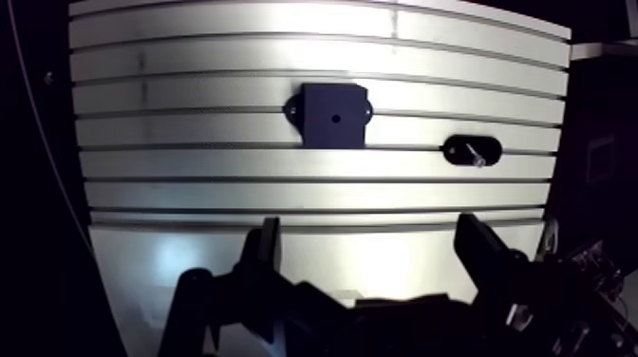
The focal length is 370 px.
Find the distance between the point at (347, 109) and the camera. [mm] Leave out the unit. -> 420
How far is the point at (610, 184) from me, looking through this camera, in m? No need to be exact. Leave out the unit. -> 1.69
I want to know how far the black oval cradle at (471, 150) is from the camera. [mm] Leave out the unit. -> 496
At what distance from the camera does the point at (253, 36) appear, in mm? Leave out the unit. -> 452
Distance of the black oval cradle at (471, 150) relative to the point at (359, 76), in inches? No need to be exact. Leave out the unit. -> 8
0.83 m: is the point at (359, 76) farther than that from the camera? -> no
